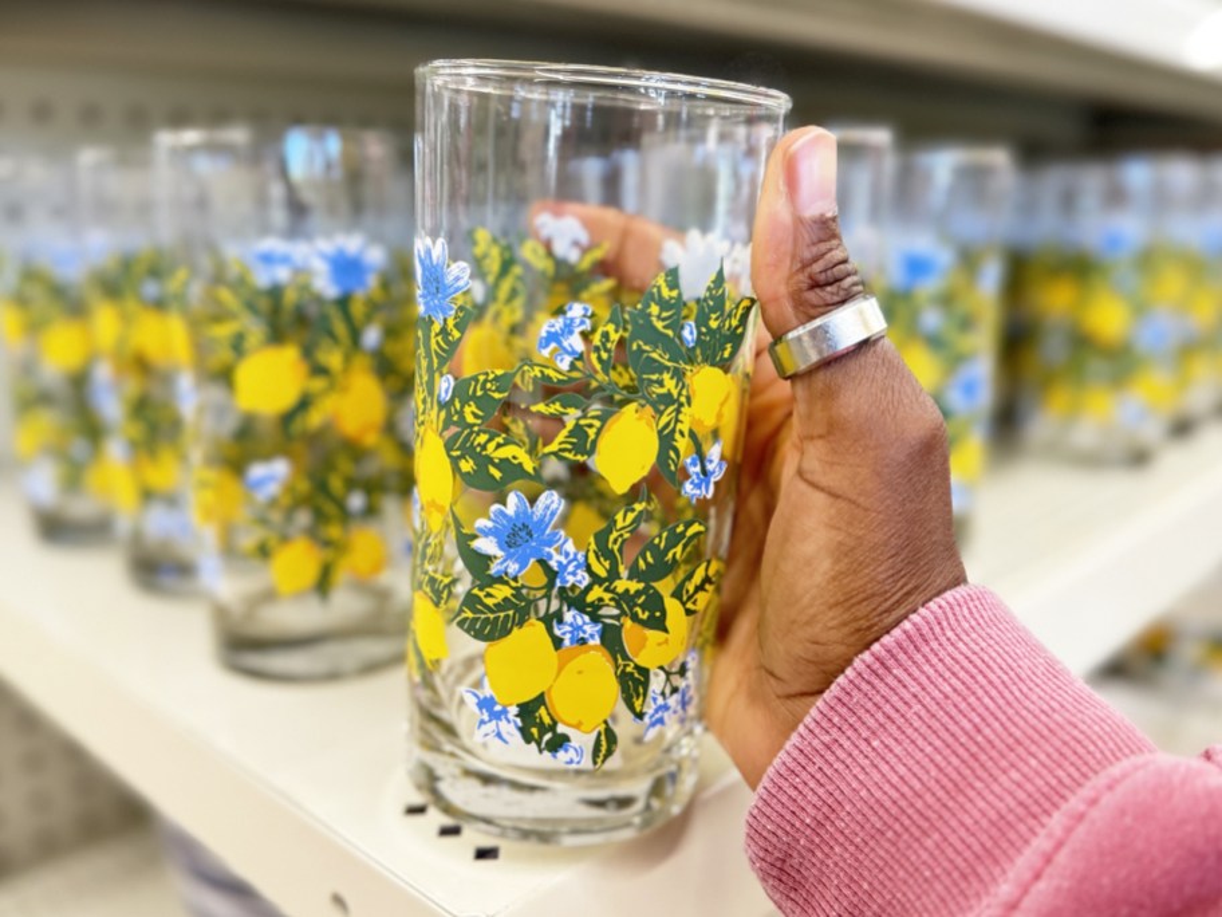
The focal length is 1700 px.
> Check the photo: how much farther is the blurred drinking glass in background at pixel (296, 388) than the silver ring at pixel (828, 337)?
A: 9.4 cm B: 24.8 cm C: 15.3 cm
A
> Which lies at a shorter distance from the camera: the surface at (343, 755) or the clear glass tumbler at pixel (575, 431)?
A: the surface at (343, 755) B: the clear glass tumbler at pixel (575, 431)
B
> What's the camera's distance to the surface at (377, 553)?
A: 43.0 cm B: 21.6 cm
A
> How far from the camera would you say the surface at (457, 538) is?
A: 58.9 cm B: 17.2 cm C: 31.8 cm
C
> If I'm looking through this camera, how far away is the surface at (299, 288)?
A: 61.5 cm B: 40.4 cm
B
